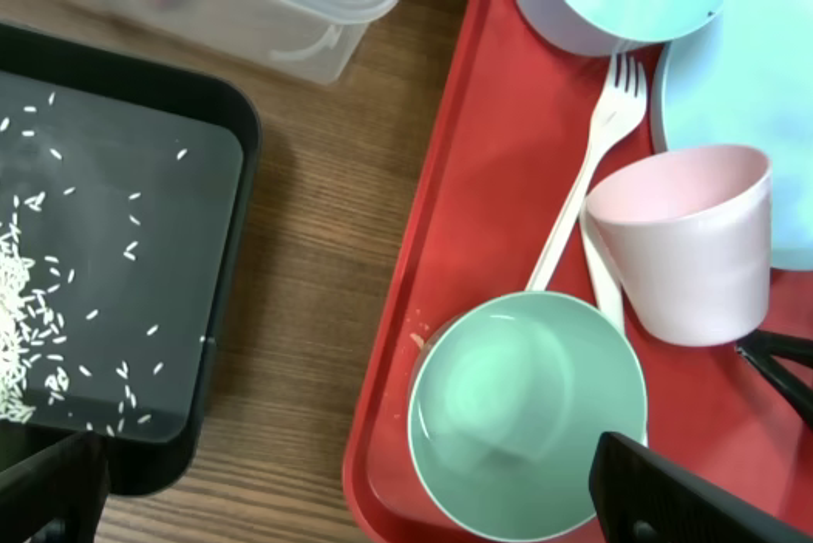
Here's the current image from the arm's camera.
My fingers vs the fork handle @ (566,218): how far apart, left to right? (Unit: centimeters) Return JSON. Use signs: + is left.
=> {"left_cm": -12}
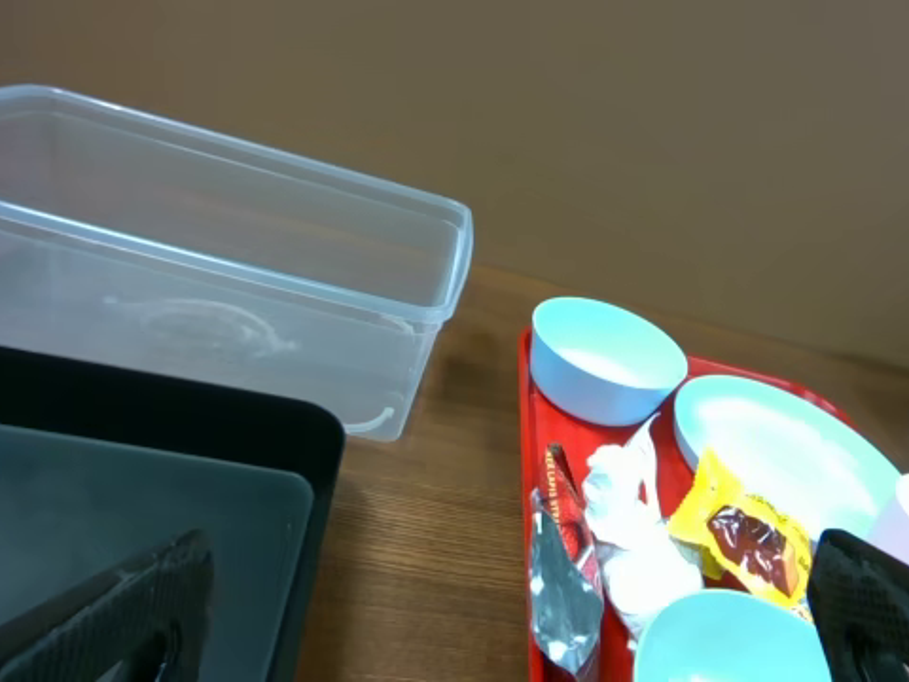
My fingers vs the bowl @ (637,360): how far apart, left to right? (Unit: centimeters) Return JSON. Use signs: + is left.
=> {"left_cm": -9}
